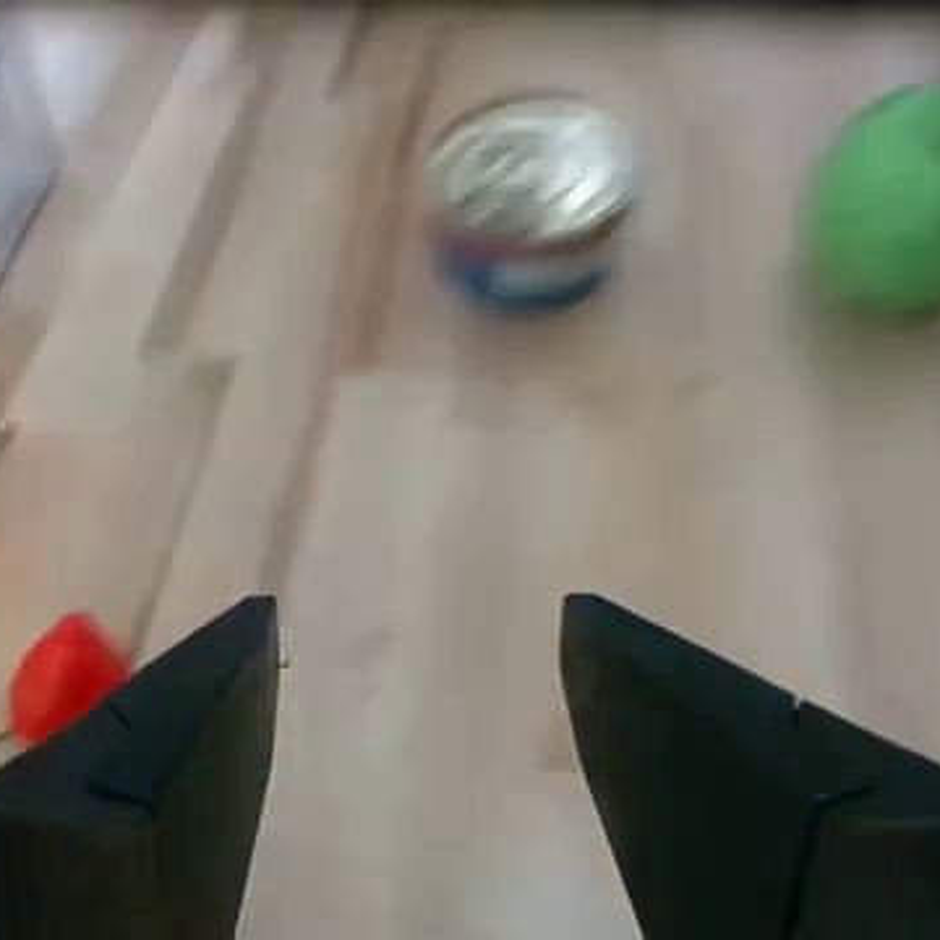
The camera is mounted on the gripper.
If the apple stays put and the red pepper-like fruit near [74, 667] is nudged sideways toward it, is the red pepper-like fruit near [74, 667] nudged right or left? right
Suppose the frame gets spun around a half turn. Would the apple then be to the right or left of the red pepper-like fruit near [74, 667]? left
